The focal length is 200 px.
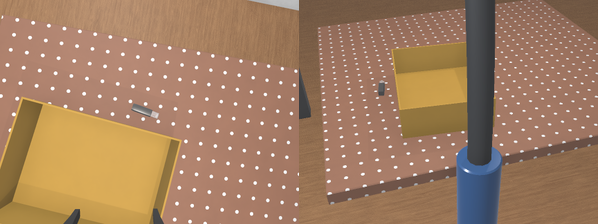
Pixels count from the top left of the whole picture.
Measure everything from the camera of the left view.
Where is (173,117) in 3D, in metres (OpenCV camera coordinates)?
(0.050, 0.011, 0.418)

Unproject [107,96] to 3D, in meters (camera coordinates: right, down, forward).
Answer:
(-0.089, -0.032, 0.409)

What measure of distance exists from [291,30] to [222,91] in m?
1.372

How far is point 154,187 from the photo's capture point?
0.403 m

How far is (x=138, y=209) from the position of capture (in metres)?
0.397

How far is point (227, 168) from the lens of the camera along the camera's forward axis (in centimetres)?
42.1

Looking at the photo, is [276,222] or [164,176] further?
[276,222]

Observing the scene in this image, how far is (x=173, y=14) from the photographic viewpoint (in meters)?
1.325

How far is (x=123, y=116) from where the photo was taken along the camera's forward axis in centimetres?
41.0

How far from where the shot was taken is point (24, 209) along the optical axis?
362 mm

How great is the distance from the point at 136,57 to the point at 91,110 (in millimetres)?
146

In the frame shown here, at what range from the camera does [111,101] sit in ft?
1.343

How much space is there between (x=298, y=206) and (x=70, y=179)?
0.484 meters

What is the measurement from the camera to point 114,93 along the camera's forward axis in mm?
411

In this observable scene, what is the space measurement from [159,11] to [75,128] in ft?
3.870
